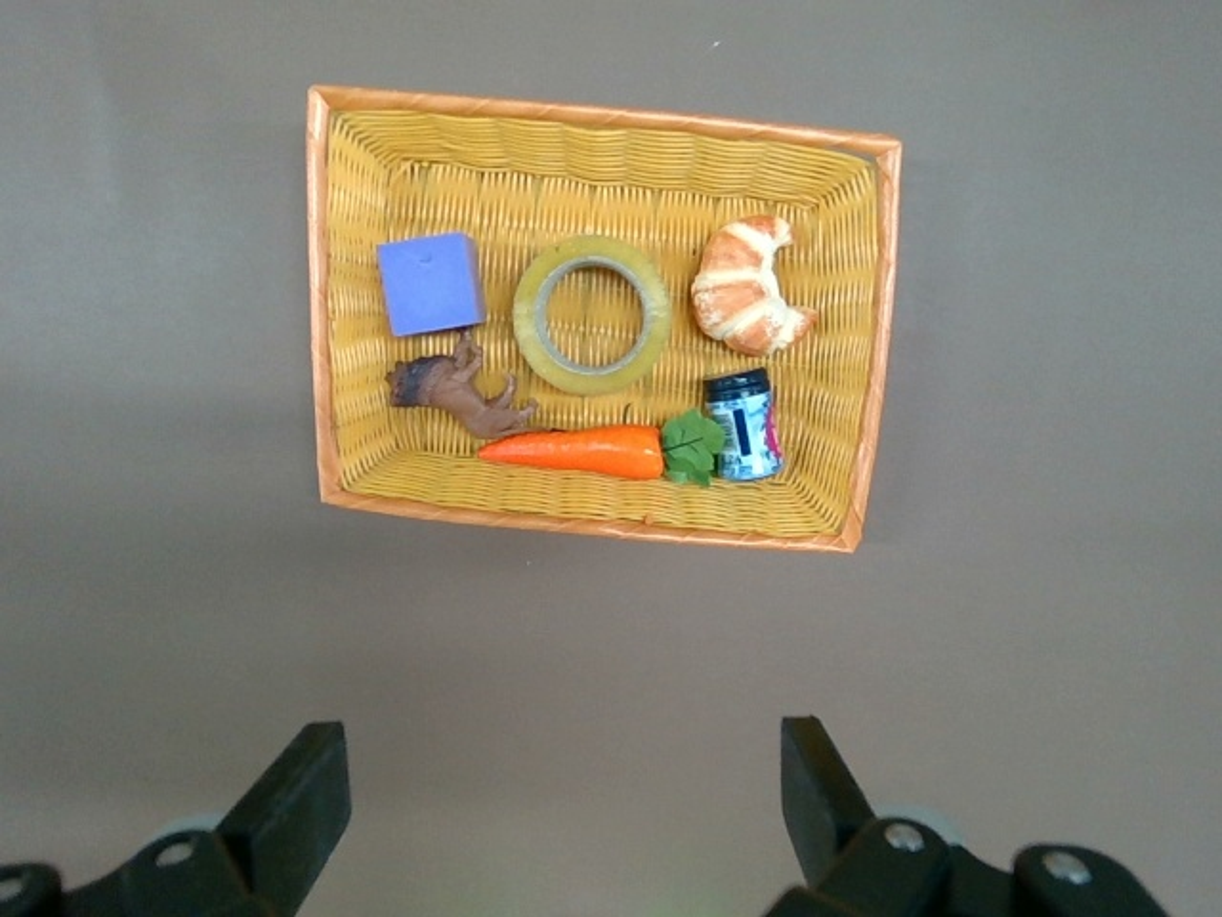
**Question:** How wide is the tape from the gripper's point of view? I need it in centimeters. Number only.
**Answer:** 11.0

**Question:** Give your best guess for how wide the yellow basket is. I need it in centimeters. Number only.
**Answer:** 39.7

**Question:** Roughly how far is the tape seen at (579, 253) from the yellow basket seen at (524, 176) in the actual scene? I need it in centimeters. Number only.
**Answer:** 8.5

